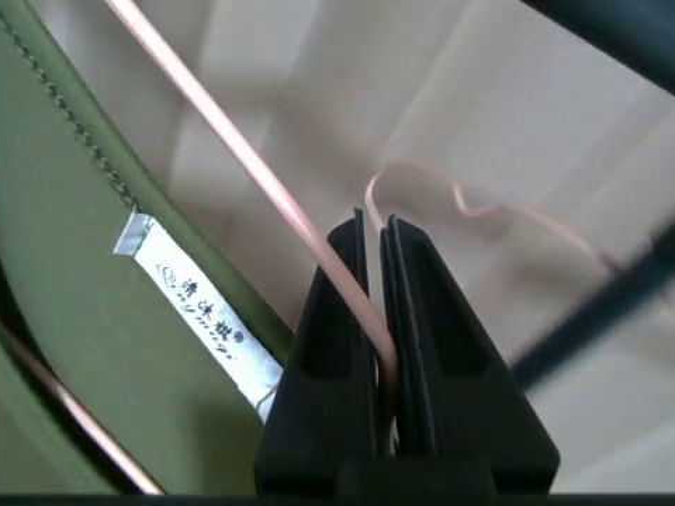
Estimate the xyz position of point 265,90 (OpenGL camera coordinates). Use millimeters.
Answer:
(-68, 153, -428)

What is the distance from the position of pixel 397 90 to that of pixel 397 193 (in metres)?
0.107

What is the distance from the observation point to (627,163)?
429 mm

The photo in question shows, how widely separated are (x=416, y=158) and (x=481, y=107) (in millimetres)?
76

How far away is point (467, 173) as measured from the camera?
451mm

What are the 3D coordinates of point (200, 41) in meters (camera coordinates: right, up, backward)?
(-0.123, 0.190, -0.408)

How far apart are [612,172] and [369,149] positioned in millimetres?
237

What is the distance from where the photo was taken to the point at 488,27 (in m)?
0.365

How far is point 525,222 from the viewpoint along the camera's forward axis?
1.567 ft

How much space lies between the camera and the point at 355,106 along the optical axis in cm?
42.4

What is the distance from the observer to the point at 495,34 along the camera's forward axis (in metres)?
0.368

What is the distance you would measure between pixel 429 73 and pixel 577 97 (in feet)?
0.430

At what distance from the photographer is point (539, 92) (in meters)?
0.393

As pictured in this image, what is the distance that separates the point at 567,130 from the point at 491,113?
0.073 meters

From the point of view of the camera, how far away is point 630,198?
1.465ft

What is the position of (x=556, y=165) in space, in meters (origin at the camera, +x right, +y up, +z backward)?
(0.212, 0.085, -0.437)

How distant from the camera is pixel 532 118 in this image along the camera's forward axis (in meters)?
0.409

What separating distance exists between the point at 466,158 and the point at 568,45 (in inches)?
4.92
